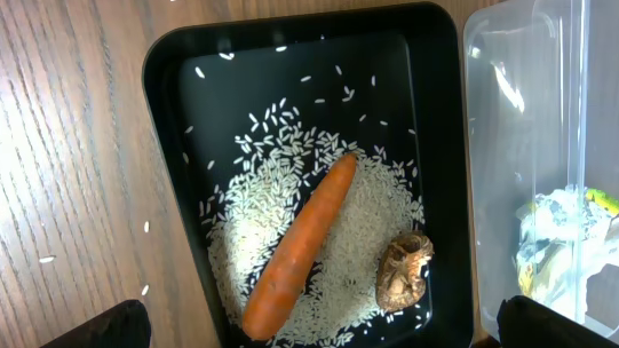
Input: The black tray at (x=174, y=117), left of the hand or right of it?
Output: left
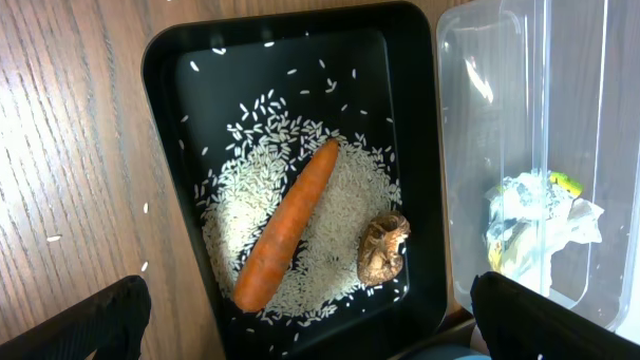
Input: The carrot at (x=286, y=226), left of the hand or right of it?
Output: left
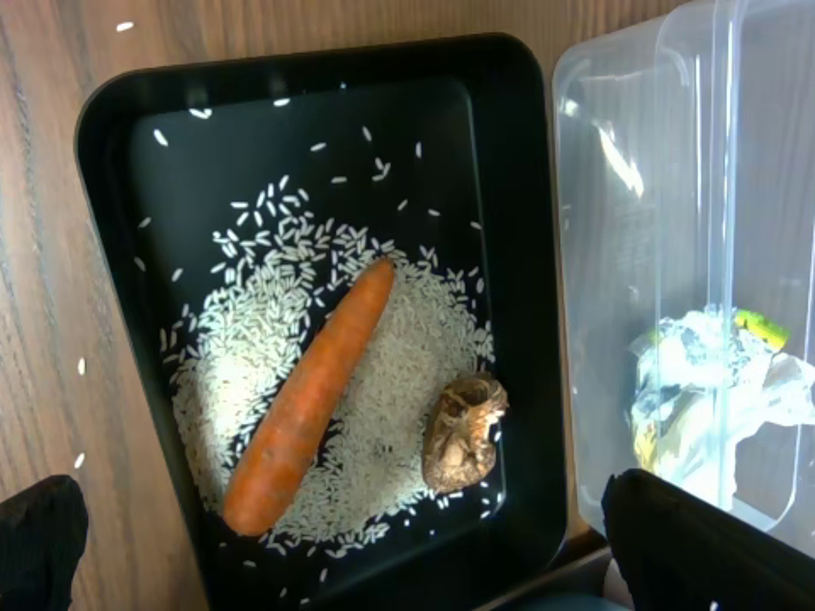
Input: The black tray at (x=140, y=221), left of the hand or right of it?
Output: left
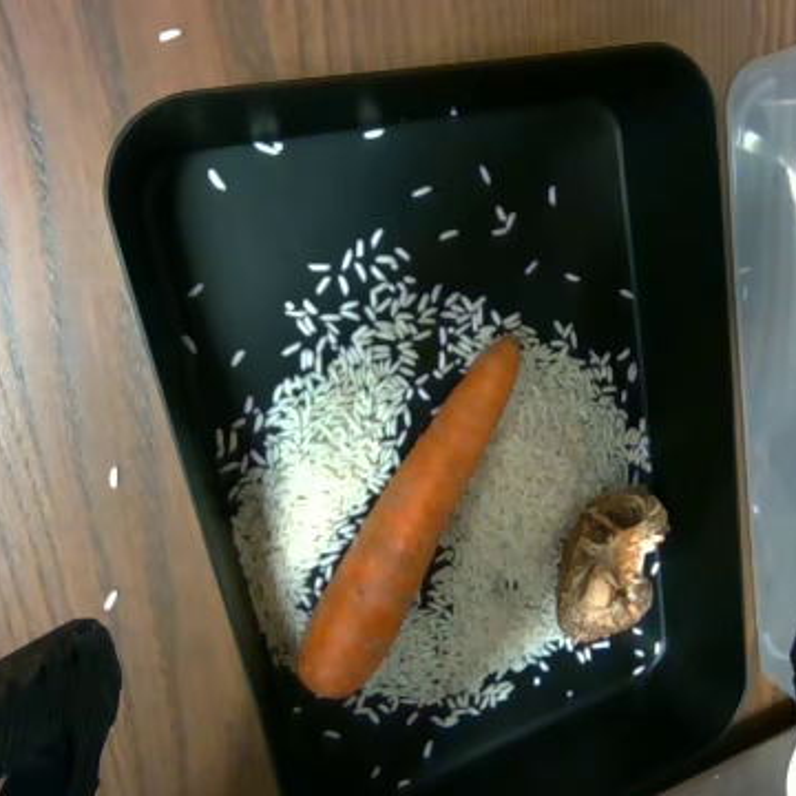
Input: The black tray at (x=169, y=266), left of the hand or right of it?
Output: left
